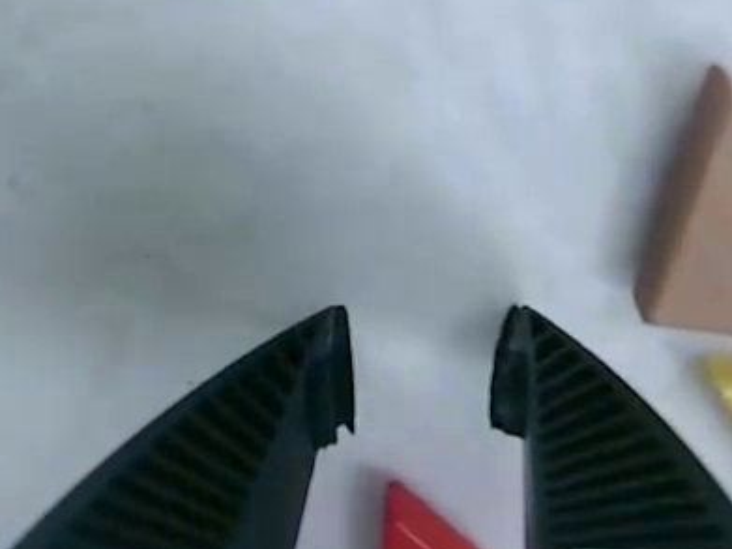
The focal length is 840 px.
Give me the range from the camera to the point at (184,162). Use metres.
0.112 metres
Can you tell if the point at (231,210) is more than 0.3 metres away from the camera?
no
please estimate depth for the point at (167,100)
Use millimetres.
107 millimetres
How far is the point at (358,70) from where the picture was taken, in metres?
0.103 metres
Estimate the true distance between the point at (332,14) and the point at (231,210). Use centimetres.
3.1 centimetres
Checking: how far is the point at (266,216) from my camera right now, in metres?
0.116 metres
